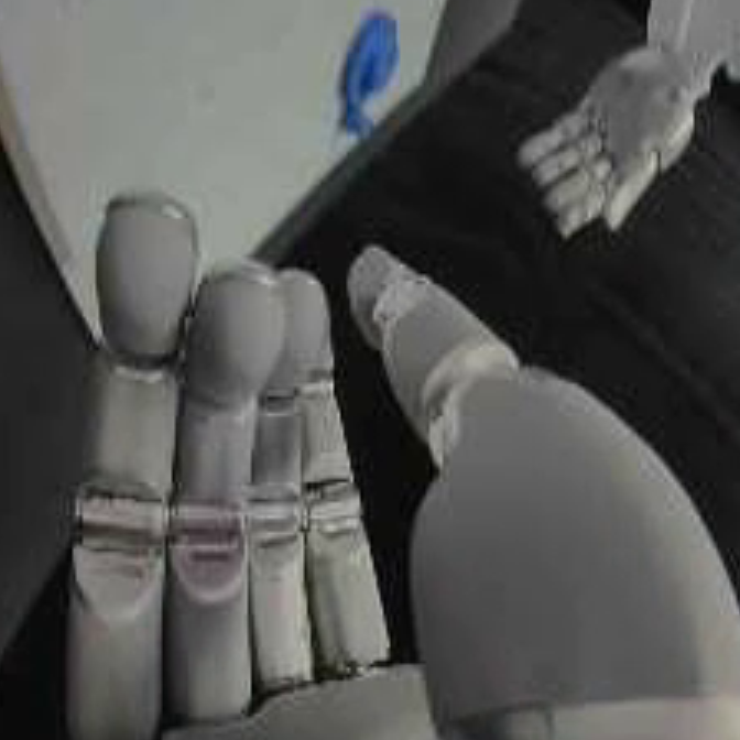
Which one's further back, the gear seen at (371,71) or the spot at pixel (150,84)?
=> The gear seen at (371,71).
Which one's further back, the spot at pixel (160,57) or the spot at pixel (180,127)?
=> The spot at pixel (180,127).
Which one's further back, the spot at pixel (678,365) or the spot at pixel (8,540)?
=> The spot at pixel (678,365).
So how far is the spot at pixel (8,540) from the gear seen at (371,71)?
=> roughly 13.1 inches
